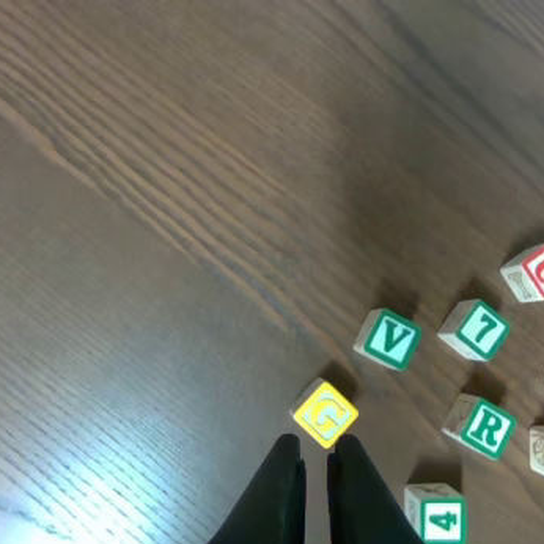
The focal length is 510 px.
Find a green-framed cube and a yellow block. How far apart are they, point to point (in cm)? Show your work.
Green-framed cube: at (474, 330), depth ~ 32.9 cm
Yellow block: at (327, 414), depth ~ 31.1 cm
Difference in the image plane ~ 10.7 cm
Depth difference = 32.9 - 31.1 = 1.8 cm
Total distance = sqrt(difference in the image plane**2 + depth difference**2) = sqrt(10.7**2 + 1.8**2) = 10.9 cm
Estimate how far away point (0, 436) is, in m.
0.31
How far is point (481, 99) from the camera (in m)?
0.38
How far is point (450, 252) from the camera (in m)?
0.36
